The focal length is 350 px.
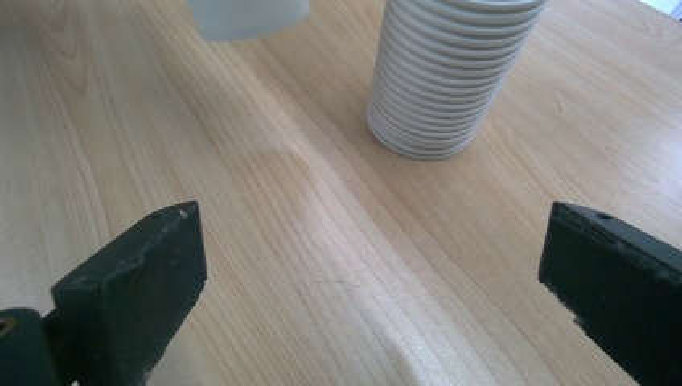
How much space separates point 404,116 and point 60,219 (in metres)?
0.191

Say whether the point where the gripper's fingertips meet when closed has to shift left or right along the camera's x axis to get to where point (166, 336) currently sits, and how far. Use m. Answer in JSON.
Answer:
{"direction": "left", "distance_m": 0.045}

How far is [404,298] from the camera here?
17.0 cm

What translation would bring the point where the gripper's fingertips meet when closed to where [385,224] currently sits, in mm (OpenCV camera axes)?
(16, 11, 79)

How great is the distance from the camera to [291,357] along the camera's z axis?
15.2 centimetres

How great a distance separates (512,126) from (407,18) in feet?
0.415

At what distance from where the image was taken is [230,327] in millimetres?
157

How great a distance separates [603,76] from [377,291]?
264mm

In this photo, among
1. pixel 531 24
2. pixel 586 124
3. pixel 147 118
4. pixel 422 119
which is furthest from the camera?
pixel 586 124

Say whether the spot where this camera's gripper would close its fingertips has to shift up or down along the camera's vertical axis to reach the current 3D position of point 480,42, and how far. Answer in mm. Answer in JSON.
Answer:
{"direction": "up", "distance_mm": 72}

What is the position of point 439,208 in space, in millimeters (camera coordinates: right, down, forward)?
(57, 9, 200)

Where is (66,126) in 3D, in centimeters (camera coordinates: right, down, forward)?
(-17.1, -4.1, 21.6)

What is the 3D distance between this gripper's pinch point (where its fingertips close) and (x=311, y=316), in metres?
0.074

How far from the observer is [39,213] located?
18.2 centimetres

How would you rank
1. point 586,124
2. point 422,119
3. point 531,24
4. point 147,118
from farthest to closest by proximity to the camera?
point 586,124 → point 147,118 → point 422,119 → point 531,24

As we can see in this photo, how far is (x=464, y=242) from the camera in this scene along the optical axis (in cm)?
18.9

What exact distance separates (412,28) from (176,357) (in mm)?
178

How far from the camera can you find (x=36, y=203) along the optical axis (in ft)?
0.607

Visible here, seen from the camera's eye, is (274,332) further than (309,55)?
No

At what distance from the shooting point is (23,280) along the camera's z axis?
0.163m

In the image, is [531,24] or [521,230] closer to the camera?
[531,24]

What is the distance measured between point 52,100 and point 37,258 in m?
0.117

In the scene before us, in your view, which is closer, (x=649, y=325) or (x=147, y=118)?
(x=649, y=325)

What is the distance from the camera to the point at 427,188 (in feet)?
0.677

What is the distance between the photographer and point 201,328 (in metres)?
0.156

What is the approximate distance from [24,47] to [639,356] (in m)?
0.373

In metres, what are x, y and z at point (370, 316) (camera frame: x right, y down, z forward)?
(0.014, 0.058, 0.164)
